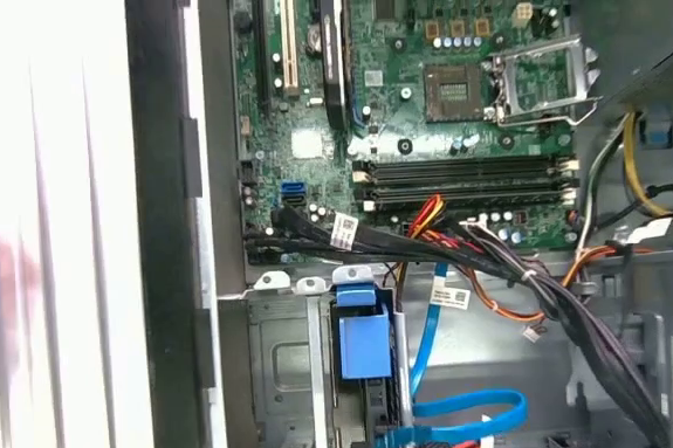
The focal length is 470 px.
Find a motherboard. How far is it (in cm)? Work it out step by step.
Pixel: (366, 98)
Endpoints: (239, 124), (568, 124)
Size in the image = 568 − 239 = 329 px
True size ≈ 24.0 cm
Depth = focal length × true size / size in the image = 470 × 24.0 / 329 = 34.3 cm
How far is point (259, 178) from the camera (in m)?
0.333
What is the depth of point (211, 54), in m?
0.274
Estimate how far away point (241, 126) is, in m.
0.333
